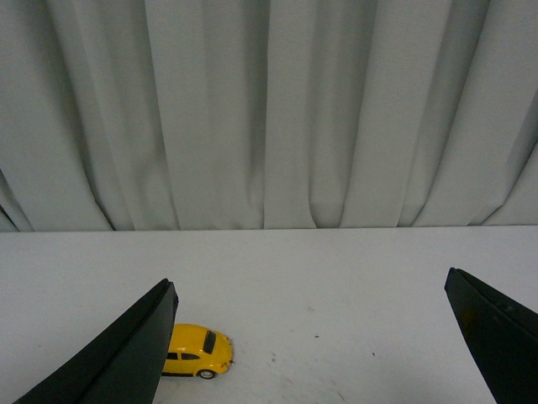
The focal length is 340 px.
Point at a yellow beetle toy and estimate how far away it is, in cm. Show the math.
Position in the image: (197, 352)
Opposite edges: (197, 376), (201, 325)
Apparent size = sqrt((201 - 197)^2 + (376 - 325)^2) = 51 px
Real size ≈ 5.1 cm
Depth = focal length * real size / apparent size = 340 * 5.1 / 51 = 34.0 cm
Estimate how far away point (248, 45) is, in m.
0.41
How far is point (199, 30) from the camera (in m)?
0.38
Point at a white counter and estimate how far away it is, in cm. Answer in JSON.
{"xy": [378, 279], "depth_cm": 48.4}
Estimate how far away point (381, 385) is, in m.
0.35
